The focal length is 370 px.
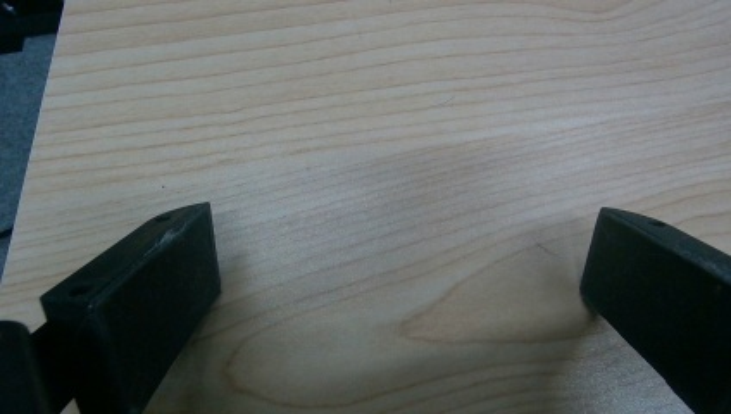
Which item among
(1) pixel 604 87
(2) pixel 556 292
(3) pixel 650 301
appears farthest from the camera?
(1) pixel 604 87

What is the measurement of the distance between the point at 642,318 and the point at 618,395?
3.4 cm

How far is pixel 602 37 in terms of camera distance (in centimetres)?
13.6

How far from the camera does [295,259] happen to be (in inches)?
4.00

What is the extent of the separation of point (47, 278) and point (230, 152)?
0.058 m

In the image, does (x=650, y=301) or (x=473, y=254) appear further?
(x=473, y=254)

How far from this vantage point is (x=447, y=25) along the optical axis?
0.139 meters

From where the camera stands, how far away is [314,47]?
0.134m

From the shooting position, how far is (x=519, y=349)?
0.303 ft

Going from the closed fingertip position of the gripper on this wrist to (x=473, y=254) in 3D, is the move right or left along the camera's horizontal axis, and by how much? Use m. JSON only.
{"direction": "right", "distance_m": 0.019}

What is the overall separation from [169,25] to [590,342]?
0.558 feet

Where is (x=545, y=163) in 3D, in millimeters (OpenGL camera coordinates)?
(56, 13, -115)

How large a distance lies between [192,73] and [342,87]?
0.172ft

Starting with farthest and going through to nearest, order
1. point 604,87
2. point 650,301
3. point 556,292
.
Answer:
point 604,87, point 556,292, point 650,301

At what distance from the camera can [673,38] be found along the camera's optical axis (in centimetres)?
13.6

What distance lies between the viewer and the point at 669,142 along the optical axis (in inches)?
4.63

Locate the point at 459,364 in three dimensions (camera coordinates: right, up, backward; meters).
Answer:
(0.023, -0.039, -0.091)

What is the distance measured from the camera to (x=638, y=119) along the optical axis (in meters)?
0.121

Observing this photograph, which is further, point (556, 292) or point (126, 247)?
point (556, 292)

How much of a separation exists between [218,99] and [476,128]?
8.5 centimetres

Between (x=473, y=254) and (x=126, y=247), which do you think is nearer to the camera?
(x=126, y=247)

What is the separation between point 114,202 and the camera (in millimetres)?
108

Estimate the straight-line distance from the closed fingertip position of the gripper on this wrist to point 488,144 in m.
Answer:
0.039

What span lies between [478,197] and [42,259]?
0.123m

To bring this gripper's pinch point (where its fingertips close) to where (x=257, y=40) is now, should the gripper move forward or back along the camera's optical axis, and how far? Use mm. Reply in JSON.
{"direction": "forward", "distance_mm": 22}

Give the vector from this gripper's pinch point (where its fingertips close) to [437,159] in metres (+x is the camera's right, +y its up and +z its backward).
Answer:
(0.012, 0.021, -0.002)

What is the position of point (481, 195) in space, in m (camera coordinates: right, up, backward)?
(0.035, 0.003, -0.110)
